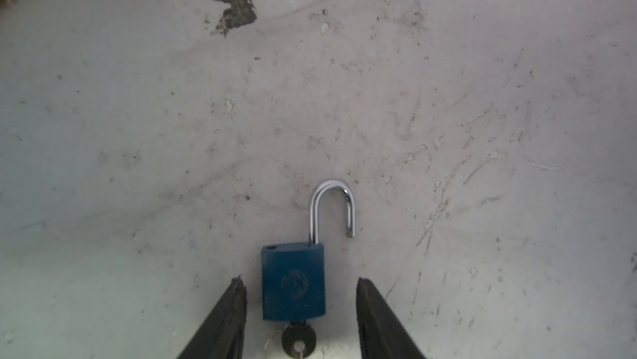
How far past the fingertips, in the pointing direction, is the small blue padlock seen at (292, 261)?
0.005 meters
